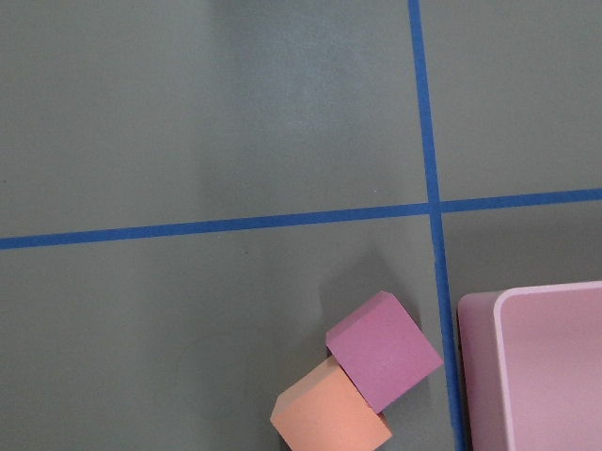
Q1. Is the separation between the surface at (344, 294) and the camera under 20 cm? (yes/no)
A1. No.

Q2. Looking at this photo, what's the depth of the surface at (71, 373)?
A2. 36.4 cm.

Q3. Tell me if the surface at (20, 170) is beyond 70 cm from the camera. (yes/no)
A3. No.

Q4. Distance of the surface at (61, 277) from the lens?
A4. 37.2 cm.

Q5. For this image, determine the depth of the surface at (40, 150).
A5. 38.2 cm.

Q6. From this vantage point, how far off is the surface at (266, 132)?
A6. 37.8 cm.

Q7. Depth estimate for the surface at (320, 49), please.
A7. 38.3 cm.

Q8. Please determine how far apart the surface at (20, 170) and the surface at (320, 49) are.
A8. 28.5 cm.

